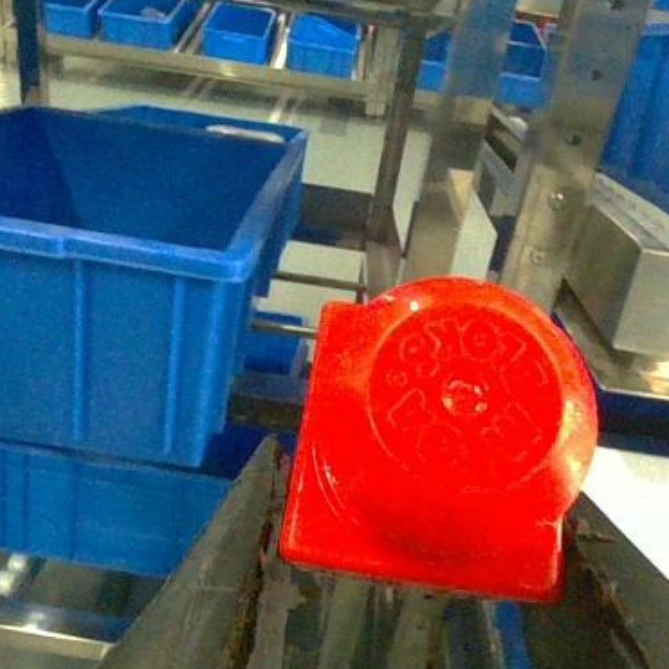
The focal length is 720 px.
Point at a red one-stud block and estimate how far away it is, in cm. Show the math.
Pixel: (448, 444)
Edges: (421, 583), (476, 282)
Size in pixels = √((476 - 421)² + (583 - 282)²) = 306 px
Physical size ≈ 3.3 cm
Depth = focal length × physical size / size in pixels = 720 × 3.3 / 306 = 7.8 cm
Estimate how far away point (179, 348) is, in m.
0.490
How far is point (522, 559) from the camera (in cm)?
7.6
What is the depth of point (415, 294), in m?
0.081
